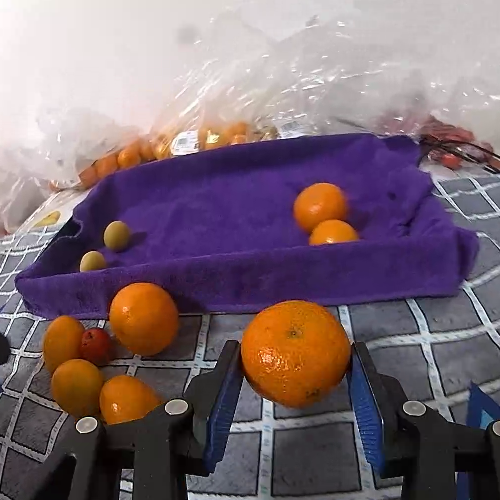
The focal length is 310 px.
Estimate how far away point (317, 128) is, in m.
0.349
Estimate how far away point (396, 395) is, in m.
0.081
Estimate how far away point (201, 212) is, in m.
0.277
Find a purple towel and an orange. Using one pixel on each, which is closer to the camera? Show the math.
Purple towel: at (216, 235), depth ≈ 24.5 cm
Orange: at (296, 349), depth ≈ 9.9 cm
Comparison: 9.9 < 24.5
Answer: orange
